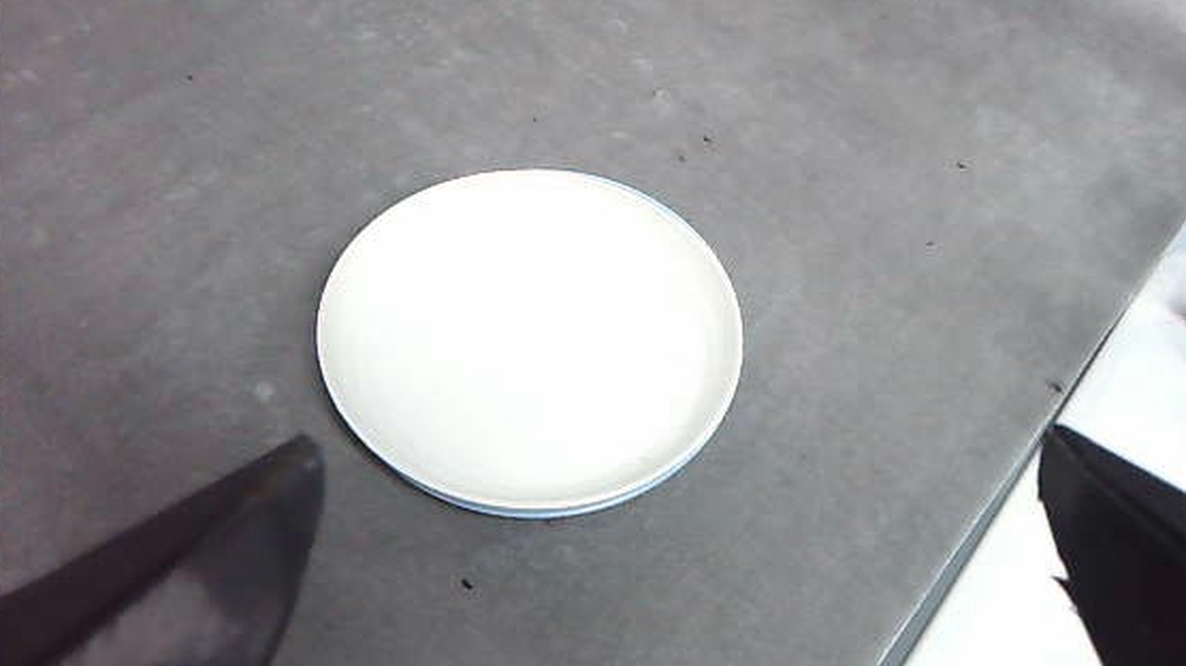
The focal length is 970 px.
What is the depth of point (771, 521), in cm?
45.8
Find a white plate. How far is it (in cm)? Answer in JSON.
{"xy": [532, 340], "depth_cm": 49.5}
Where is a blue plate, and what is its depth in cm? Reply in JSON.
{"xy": [502, 509], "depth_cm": 43.3}
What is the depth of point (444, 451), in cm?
45.2
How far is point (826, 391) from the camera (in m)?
0.51
